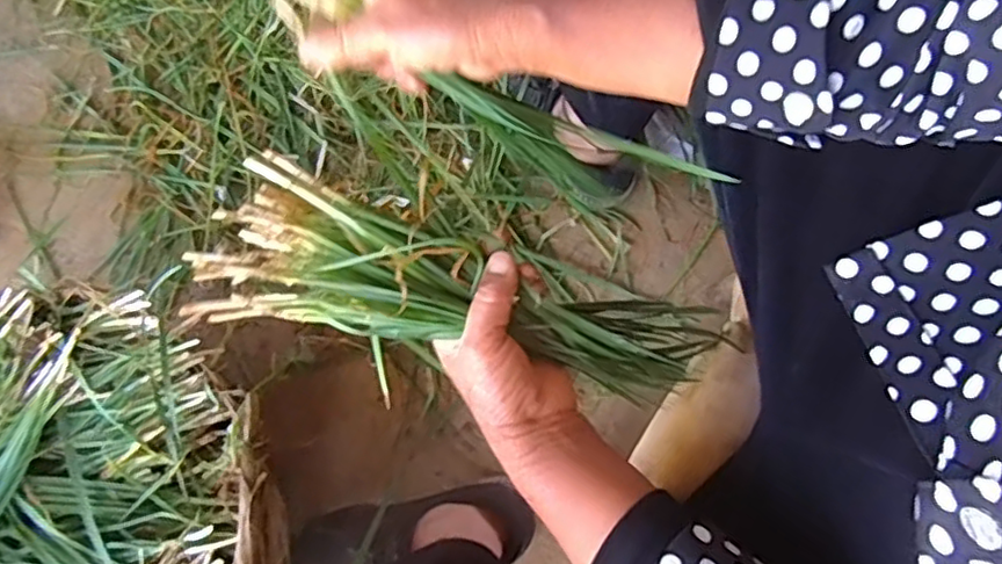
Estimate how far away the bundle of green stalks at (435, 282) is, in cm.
43.8
